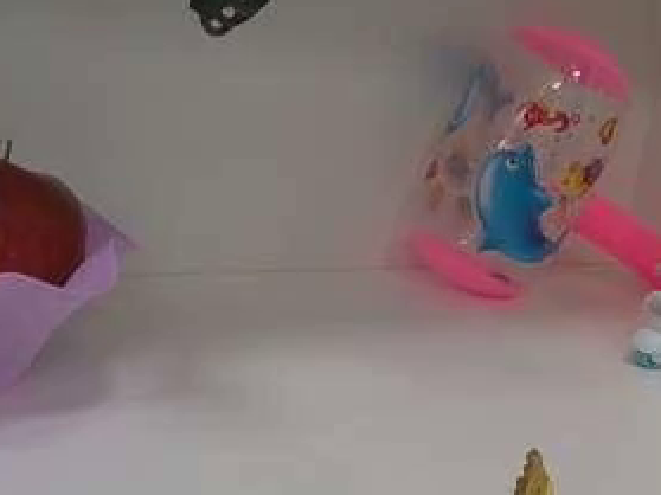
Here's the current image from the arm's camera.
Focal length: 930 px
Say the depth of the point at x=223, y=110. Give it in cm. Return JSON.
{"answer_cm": 60.3}
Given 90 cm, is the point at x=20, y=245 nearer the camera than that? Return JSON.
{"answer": true}
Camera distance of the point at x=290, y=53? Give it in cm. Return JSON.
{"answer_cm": 61.5}
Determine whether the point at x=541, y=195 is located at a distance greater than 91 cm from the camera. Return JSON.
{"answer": false}
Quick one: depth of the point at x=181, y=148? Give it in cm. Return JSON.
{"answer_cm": 59.5}
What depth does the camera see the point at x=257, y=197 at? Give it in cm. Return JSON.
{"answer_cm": 62.7}
